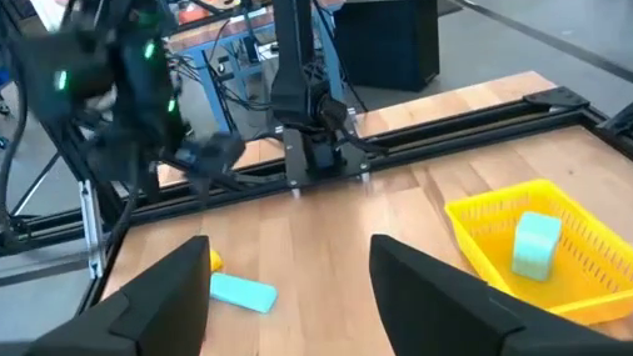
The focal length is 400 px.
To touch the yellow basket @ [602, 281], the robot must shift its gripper 30.4 centimetres right, 15.6 centimetres down and 21.5 centimetres forward.
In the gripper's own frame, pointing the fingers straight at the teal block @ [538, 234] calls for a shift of 25.0 centimetres right and 11.9 centimetres down.
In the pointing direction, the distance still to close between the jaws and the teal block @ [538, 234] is 23.7 centimetres.
